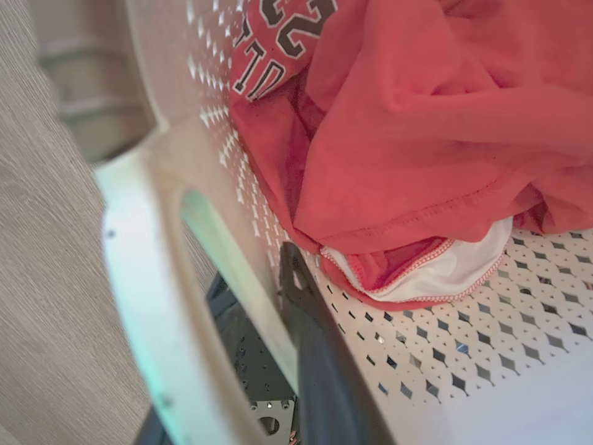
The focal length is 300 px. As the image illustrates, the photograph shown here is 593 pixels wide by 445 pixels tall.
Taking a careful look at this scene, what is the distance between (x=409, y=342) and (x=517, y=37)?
14.9 cm

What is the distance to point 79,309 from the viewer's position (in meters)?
0.38

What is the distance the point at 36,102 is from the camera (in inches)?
11.74

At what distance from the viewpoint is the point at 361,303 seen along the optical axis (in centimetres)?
17.2

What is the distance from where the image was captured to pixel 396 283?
162 millimetres

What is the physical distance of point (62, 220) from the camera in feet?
1.12

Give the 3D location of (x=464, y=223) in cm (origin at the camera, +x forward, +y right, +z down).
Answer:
(15.0, 8.0, 0.0)

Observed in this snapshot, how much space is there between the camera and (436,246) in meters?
0.16

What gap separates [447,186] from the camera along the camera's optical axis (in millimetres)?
141

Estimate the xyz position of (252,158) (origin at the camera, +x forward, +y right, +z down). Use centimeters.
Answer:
(14.2, -2.1, -3.1)

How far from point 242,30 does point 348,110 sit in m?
0.06

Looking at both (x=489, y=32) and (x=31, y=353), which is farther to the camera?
(x=31, y=353)

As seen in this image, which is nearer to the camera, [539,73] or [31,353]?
[539,73]

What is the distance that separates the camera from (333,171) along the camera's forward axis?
0.421ft

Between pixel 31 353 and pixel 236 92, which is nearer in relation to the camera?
pixel 236 92

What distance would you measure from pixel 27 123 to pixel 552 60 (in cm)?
44.4

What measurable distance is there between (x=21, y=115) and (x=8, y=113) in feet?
0.05
